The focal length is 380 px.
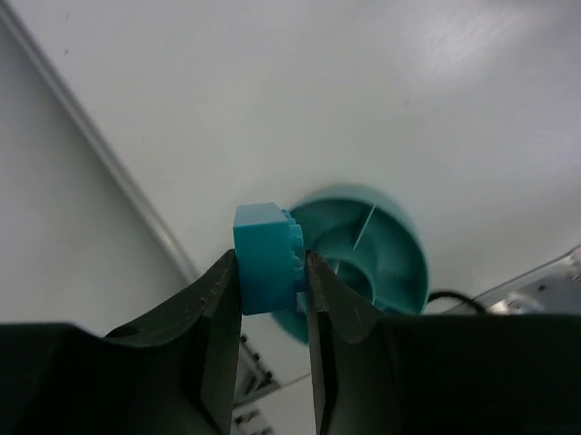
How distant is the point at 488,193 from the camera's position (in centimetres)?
36.6

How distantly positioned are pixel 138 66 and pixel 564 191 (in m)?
0.45

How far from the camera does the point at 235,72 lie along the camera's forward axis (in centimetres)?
39.5

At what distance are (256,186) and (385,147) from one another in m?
0.14

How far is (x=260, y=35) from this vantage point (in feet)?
1.25

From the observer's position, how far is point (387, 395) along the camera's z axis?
37 mm

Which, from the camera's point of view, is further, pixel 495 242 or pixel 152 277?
pixel 152 277

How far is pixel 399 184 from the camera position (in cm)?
38.4

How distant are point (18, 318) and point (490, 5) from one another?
0.52m

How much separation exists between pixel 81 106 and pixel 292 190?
27.4 cm

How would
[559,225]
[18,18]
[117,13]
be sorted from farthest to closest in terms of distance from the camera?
[18,18], [117,13], [559,225]

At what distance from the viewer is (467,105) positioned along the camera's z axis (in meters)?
0.35

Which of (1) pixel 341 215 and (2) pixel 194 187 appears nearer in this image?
(1) pixel 341 215

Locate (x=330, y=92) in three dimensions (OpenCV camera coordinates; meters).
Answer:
(0.040, -0.125, 0.378)

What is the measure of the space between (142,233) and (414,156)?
369 millimetres

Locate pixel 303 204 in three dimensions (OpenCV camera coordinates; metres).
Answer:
(0.011, -0.011, 0.320)

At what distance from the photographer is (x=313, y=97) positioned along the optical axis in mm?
383

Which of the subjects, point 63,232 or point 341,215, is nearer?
point 341,215

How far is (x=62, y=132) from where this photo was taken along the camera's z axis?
0.48 m

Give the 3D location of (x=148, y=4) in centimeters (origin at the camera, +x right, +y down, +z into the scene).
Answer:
(-15.1, -22.6, 39.9)

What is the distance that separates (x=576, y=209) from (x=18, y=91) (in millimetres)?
638

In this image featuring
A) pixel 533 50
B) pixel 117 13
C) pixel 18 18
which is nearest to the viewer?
pixel 533 50

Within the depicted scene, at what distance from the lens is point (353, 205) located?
14.66 inches
